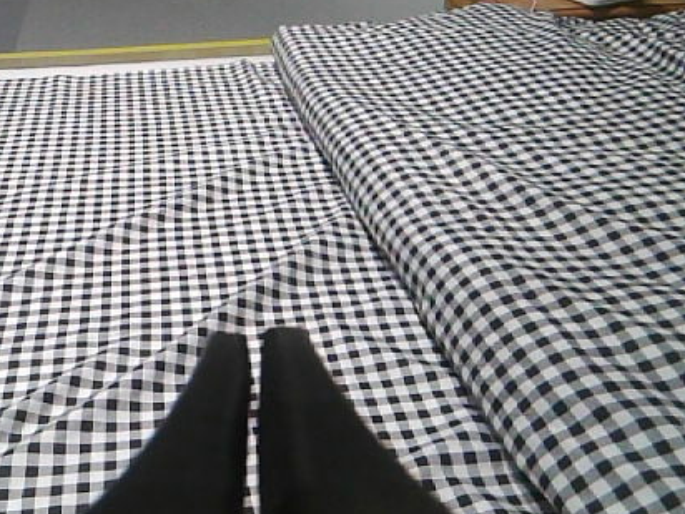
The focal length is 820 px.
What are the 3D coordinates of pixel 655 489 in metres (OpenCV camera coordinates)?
(0.202, 0.150, 0.584)

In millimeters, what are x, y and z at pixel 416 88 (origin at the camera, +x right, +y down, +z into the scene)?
(106, -239, 1178)

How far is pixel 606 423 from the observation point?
0.633m

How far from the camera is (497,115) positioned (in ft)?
3.576

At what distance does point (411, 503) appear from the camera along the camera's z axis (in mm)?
79

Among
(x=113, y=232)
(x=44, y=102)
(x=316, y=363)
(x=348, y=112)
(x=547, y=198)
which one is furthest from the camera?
(x=44, y=102)

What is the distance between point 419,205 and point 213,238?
24.7cm

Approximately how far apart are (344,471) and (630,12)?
6.115ft

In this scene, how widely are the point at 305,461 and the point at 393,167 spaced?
2.949 feet

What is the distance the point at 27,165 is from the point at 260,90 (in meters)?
0.415

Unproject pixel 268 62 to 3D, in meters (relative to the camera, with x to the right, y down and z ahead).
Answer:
(-0.131, -0.349, 1.455)

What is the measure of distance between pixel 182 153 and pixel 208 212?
170mm

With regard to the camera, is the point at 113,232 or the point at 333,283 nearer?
the point at 333,283

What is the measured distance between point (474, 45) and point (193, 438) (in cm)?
126.8

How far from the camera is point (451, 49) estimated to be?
128.3cm

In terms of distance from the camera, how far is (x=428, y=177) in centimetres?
95.1

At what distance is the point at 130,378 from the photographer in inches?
29.66

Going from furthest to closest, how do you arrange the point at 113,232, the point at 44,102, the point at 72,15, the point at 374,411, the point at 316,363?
the point at 72,15, the point at 44,102, the point at 113,232, the point at 374,411, the point at 316,363

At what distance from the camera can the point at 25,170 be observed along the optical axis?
1.093 metres

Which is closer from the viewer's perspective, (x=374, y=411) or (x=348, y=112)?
(x=374, y=411)

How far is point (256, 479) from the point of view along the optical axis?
10.7cm

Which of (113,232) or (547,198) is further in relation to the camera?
(113,232)

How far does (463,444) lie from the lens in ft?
2.335
